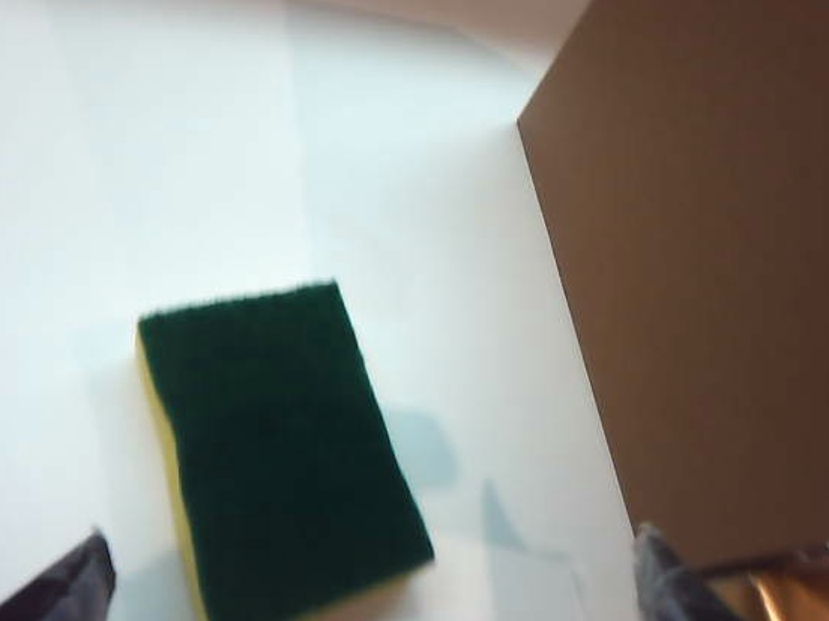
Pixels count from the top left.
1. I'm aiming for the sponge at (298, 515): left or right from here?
left
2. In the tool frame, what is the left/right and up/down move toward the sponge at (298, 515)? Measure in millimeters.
left by 35 / down by 82
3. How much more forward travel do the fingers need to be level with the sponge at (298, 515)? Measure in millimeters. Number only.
83
